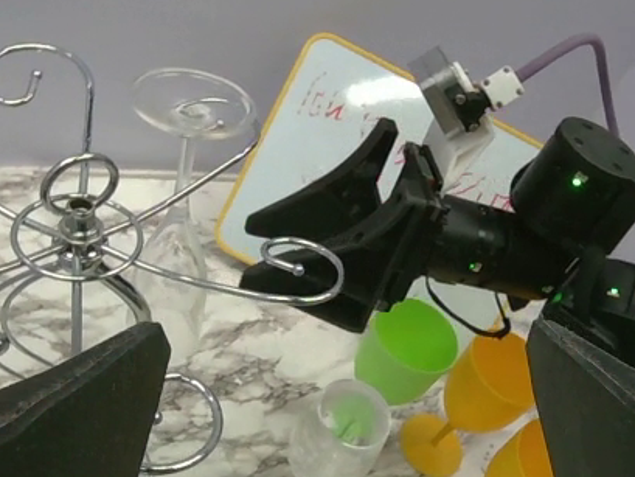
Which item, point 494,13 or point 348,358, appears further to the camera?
point 494,13

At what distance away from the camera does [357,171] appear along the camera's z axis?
1.326ft

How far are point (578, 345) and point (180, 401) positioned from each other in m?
0.54

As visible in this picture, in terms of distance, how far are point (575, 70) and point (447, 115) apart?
697mm

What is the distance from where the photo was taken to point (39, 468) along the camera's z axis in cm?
9.6

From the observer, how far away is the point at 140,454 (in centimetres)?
13.5

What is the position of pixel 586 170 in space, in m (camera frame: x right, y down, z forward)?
(0.153, -0.039, 0.335)

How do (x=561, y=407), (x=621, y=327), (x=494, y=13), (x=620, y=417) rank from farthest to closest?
(x=494, y=13)
(x=621, y=327)
(x=561, y=407)
(x=620, y=417)

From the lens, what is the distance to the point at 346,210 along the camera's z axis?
41.8cm

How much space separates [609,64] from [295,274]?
0.80m

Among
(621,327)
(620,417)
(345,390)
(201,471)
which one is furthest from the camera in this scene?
(201,471)

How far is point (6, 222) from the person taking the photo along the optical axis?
68.6 centimetres

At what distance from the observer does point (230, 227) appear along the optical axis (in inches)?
28.52

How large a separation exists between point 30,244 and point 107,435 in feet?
2.02

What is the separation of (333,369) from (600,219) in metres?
0.40

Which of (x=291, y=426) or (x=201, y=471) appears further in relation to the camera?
(x=291, y=426)

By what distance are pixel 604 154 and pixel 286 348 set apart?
43.1 centimetres

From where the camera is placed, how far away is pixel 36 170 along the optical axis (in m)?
0.75

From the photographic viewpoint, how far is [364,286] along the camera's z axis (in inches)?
14.27

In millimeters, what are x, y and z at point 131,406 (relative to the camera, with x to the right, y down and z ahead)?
(-39, 35, 130)

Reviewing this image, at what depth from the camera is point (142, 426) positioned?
13.5cm

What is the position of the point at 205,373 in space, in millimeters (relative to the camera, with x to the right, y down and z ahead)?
(-113, 139, 632)
